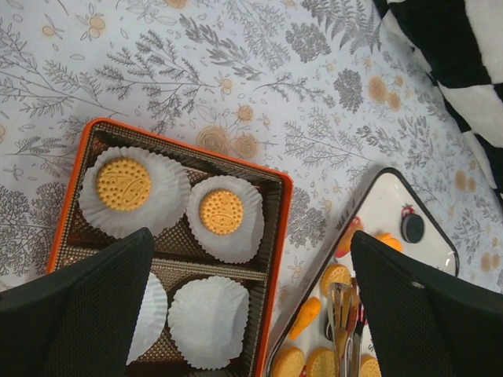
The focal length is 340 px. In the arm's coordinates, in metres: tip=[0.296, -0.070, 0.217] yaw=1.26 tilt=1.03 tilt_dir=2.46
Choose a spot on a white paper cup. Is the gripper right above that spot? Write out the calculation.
White paper cup: at (232, 247)
Going straight down, the gripper lands at: (143, 221)
Error right in the picture: about 0.089 m
Error up in the picture: about -0.028 m
Picture right, in the arm's axes = (cos(yaw), sin(yaw)) = (cos(1.26), sin(1.26)) = (0.306, 0.952)
Picture up, in the arm's axes = (-sin(yaw), cos(yaw)) = (-0.952, 0.306)
Move = error right * picture right + error up * picture up = 0.089 * (0.306, 0.952) + (-0.028) * (-0.952, 0.306) = (0.054, 0.076) m
New position = tip + move = (0.296, -0.070) + (0.054, 0.076) = (0.350, 0.006) m
Length of the move = sqrt(0.054^2 + 0.076^2) = 0.093 m
Lined up (within 0.02 m)? 0.093 >= 0.02, so no
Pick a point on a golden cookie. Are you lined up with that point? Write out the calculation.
Golden cookie: at (122, 177)
Going straight down, the gripper lands at: (143, 221)
Error right in the picture: about -0.023 m
Error up in the picture: about 0.041 m
Picture right, in the arm's axes = (cos(yaw), sin(yaw)) = (cos(1.26), sin(1.26)) = (0.306, 0.952)
Picture up, in the arm's axes = (-sin(yaw), cos(yaw)) = (-0.952, 0.306)
Move = error right * picture right + error up * picture up = -0.023 * (0.306, 0.952) + 0.041 * (-0.952, 0.306) = (-0.046, -0.009) m
New position = tip + move = (0.296, -0.070) + (-0.046, -0.009) = (0.250, -0.079) m
Length of the move = sqrt((-0.046)^2 + (-0.009)^2) = 0.047 m
Lined up (within 0.02 m)? 0.047 >= 0.02, so no
